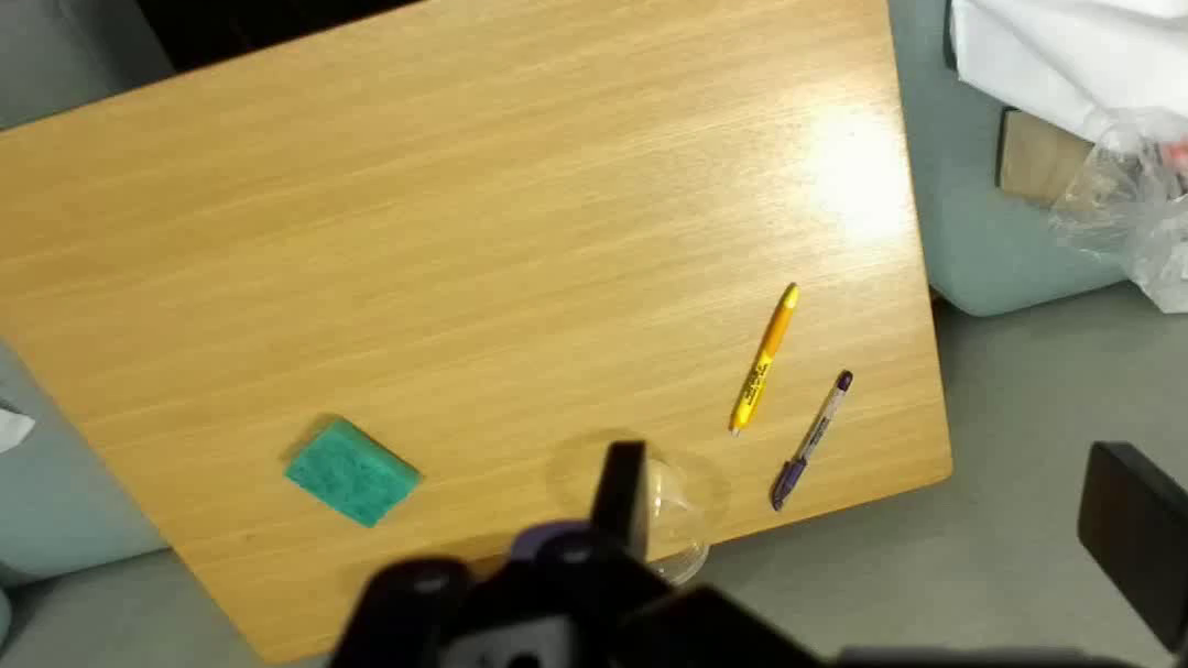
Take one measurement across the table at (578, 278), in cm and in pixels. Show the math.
Physical span ≈ 64.3 cm
Edge pixels: (48, 396), (914, 205)
Apparent span = sqrt((914 - 48)^2 + (396 - 205)^2) = 887 px
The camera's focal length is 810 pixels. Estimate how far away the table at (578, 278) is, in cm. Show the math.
Distance from the camera = focal length * physical span / apparent span = 810 * 64.3 / 887 = 58.7 cm
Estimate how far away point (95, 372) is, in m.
0.58
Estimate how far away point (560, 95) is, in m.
0.52
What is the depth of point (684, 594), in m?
0.10
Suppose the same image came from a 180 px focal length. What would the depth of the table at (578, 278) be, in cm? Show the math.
Distance from the camera = focal length * physical span / apparent span = 180 * 64.3 / 887 = 13.0 cm
